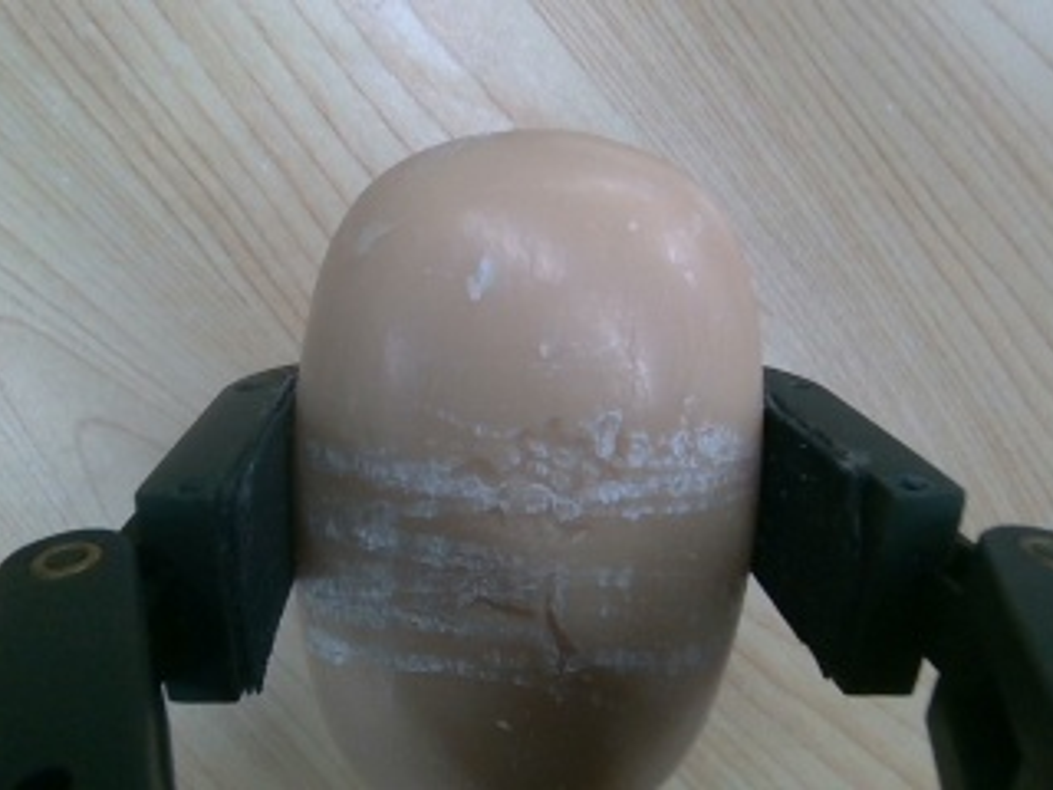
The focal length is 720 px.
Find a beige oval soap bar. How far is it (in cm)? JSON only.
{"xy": [531, 376], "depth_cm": 7.4}
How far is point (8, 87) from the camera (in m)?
0.144
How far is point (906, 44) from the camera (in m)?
0.152
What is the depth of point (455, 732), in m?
0.084
